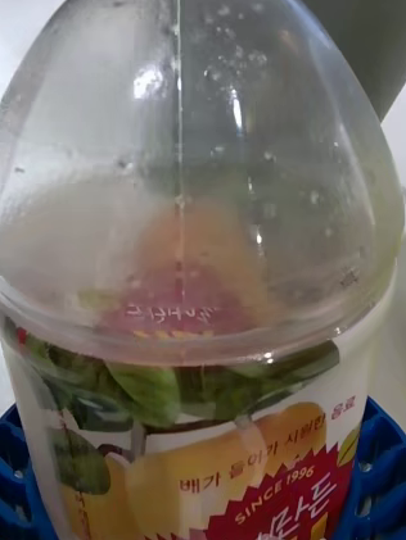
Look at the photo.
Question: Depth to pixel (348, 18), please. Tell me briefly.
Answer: Along the camera's viewing axis, pixel (348, 18) is 228 millimetres out.

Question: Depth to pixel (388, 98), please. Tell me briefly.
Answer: Along the camera's viewing axis, pixel (388, 98) is 291 millimetres out.

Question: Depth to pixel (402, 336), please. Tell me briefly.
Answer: Along the camera's viewing axis, pixel (402, 336) is 313 millimetres out.

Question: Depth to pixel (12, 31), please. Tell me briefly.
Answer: Along the camera's viewing axis, pixel (12, 31) is 475 millimetres out.

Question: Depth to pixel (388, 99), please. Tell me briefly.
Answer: Along the camera's viewing axis, pixel (388, 99) is 291 millimetres out.

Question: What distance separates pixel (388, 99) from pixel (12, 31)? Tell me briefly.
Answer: From pixel (388, 99) to pixel (12, 31) it is 375 millimetres.

